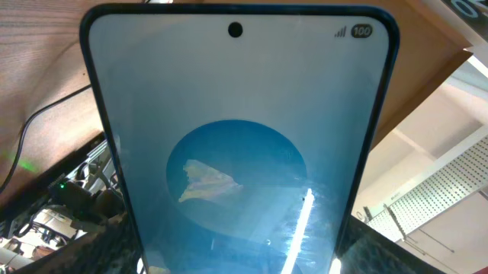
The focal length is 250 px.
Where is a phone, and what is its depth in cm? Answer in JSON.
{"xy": [239, 87], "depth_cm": 6.9}
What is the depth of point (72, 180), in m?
0.524
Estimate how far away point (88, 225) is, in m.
0.473
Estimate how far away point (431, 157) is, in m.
2.489
